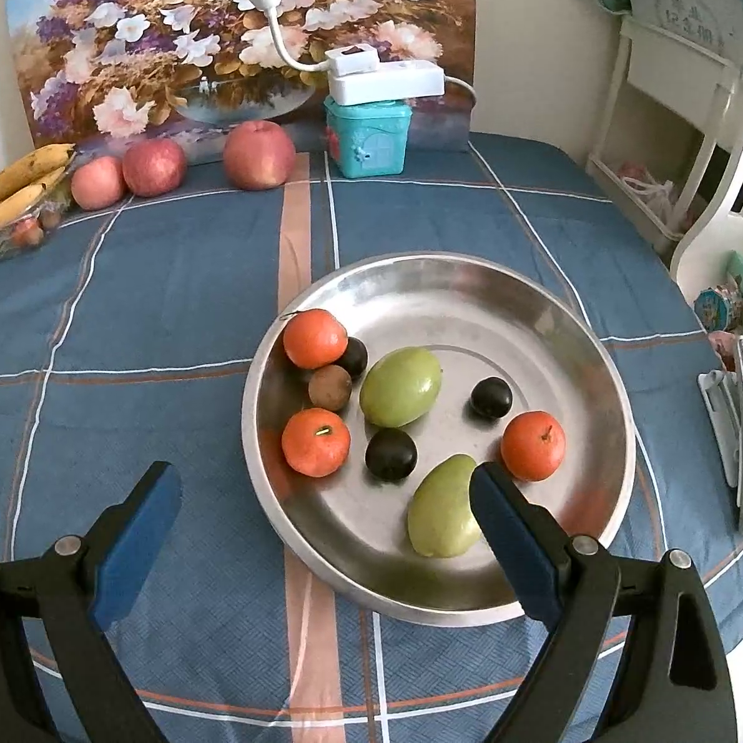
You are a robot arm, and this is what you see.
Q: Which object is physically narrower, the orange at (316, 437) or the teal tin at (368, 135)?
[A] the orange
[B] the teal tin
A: A
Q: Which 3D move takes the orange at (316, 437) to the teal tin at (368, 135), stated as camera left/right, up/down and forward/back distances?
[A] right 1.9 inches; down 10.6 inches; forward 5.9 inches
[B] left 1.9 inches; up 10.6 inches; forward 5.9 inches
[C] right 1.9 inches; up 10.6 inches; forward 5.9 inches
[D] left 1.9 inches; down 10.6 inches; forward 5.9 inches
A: C
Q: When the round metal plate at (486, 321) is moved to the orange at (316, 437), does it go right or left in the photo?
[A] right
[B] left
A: B
